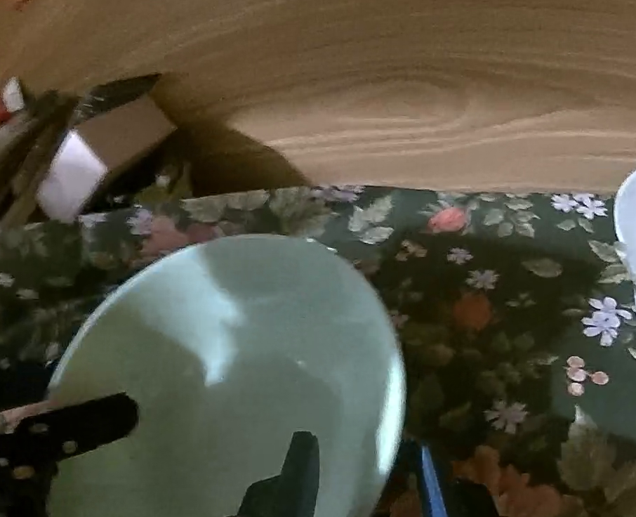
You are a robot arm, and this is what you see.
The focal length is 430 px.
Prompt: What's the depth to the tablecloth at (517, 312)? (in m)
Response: 0.18 m or so.

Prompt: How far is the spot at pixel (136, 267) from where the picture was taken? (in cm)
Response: I'd estimate 27 cm.

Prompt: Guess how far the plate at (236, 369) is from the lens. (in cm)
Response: Its depth is about 17 cm.

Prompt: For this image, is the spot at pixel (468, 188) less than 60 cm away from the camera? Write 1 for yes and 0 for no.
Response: 1

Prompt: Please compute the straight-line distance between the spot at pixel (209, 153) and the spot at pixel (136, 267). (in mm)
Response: About 98 mm.

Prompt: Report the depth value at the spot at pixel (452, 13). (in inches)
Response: I'd say 7 in.

